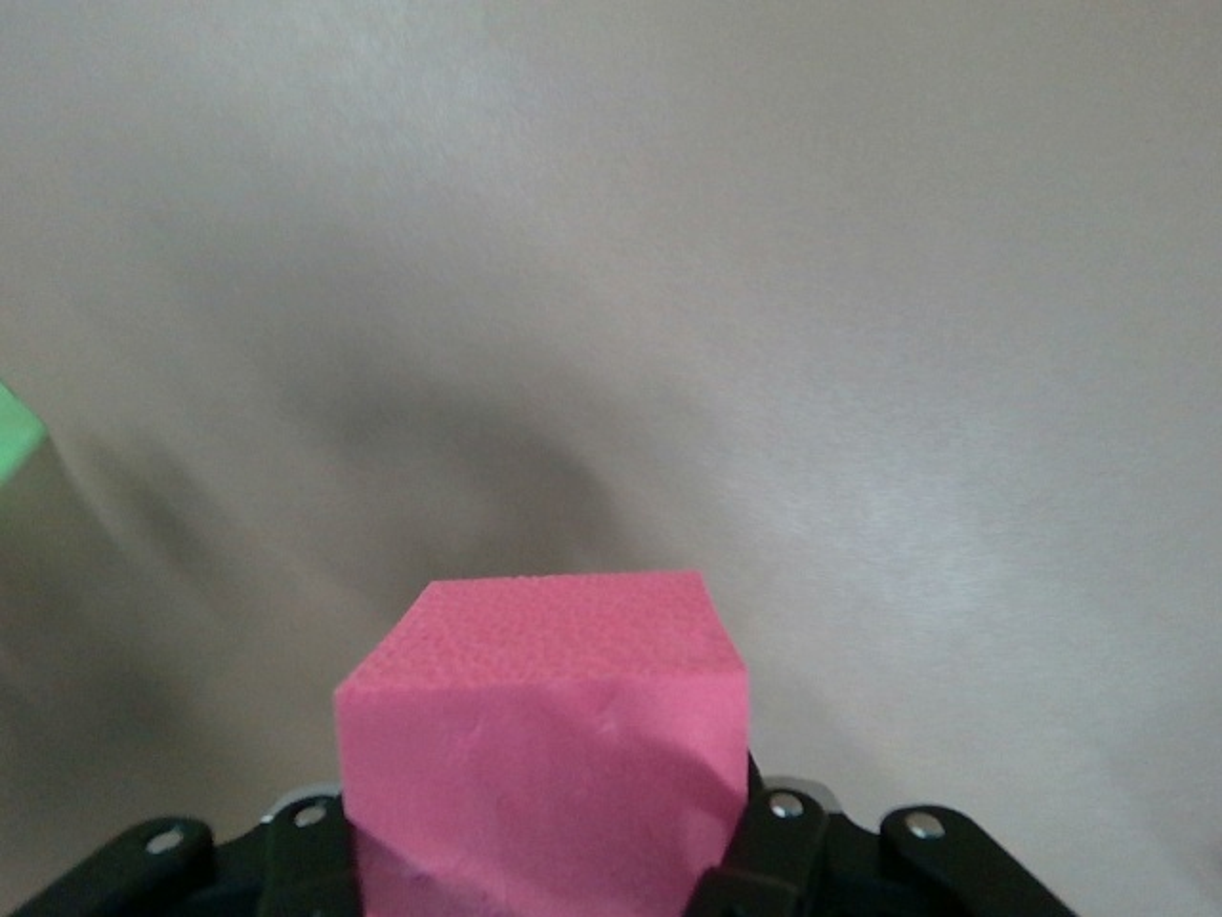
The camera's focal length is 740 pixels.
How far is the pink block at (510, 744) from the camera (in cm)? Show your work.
True span: about 5.9 cm
Endpoints: (340, 744), (745, 744)
Span in pixels = 745 - 340 = 405 px
Distance = focal length * true span / span in pixels = 740 * 5.9 / 405 = 10.8 cm
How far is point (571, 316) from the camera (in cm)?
25.3
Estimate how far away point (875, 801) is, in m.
0.250
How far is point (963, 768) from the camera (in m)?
0.247
